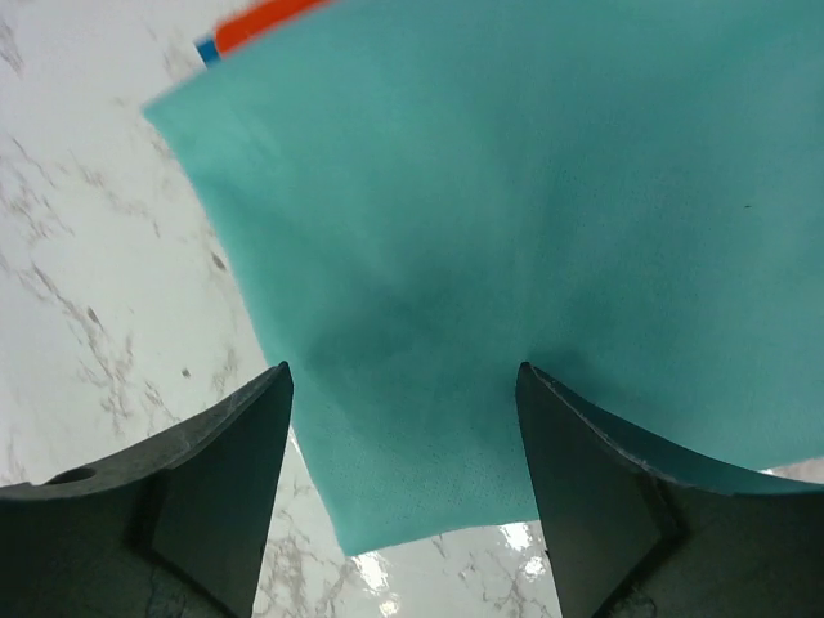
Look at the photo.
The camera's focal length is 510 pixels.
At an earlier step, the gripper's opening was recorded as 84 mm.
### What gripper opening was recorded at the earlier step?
84 mm

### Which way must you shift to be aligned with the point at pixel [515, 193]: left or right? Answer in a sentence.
I'm going with right.

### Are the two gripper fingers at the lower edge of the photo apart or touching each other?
Apart

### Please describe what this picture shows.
A teal cloth lies on a white marble-patterned surface beneath two dark gripper fingers, with a partly visible orange and blue item at the top edge.

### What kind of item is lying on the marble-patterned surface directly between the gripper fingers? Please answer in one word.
Cloth

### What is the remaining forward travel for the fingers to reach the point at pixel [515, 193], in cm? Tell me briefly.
Approximately 4.4 cm.

